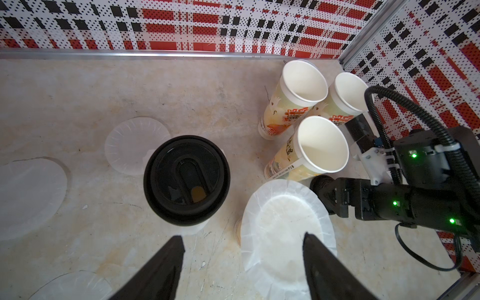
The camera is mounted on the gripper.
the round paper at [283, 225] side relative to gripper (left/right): right
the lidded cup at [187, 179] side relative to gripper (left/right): left
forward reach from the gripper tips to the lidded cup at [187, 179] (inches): 3.0
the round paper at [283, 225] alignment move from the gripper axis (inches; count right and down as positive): 1.8, 2.8
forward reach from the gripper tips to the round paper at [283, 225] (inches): 2.8
